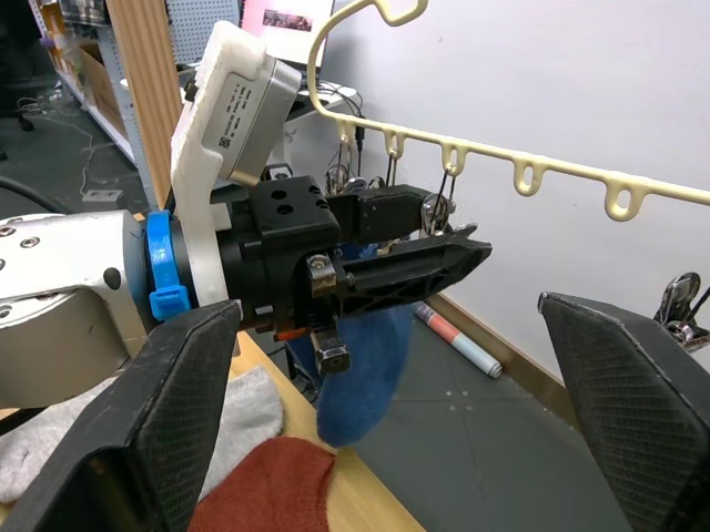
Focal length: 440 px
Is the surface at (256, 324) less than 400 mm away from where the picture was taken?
Yes
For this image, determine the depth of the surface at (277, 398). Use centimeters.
37.7 cm
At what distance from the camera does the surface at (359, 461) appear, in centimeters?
34.7 cm
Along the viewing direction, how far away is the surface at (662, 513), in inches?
2.6 in
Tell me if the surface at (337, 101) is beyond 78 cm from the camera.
Yes
